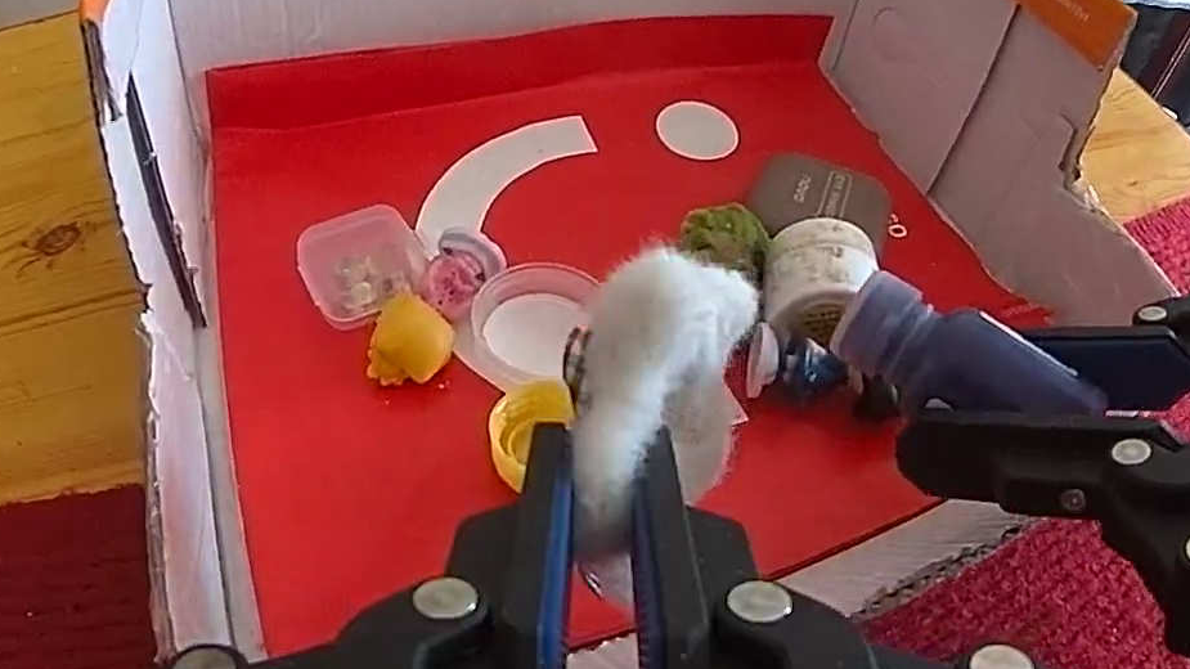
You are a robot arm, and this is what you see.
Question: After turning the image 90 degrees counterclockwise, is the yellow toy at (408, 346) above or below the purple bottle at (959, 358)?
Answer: below

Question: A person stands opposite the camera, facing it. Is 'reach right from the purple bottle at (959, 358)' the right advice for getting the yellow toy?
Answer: yes

